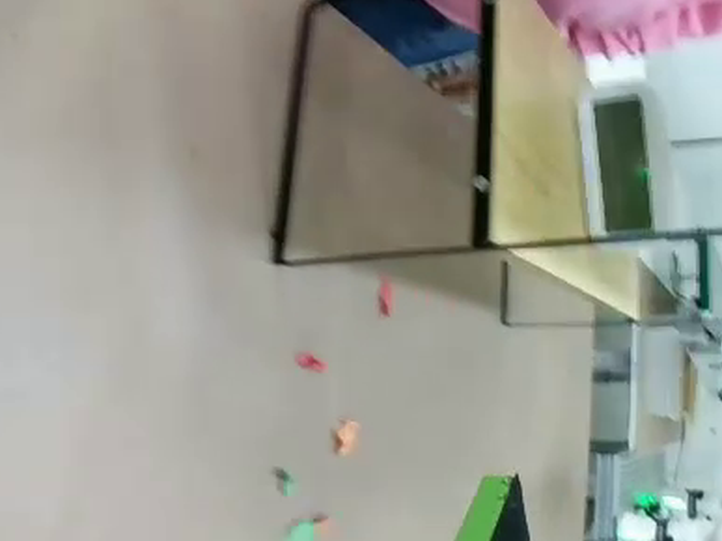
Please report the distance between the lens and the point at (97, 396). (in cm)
39.3 cm
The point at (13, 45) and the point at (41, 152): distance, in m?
0.066 m
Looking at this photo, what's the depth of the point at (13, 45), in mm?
344 mm
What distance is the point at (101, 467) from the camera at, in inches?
15.3 in
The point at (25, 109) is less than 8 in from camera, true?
no
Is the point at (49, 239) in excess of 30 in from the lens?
no
